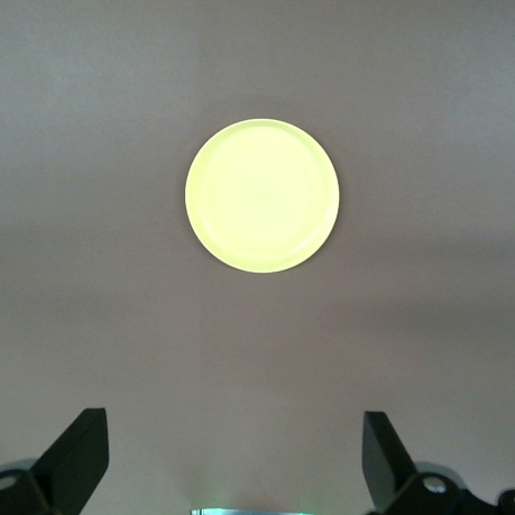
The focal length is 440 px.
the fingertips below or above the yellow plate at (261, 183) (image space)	below
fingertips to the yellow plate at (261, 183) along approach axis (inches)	15.1
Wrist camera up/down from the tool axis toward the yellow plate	up
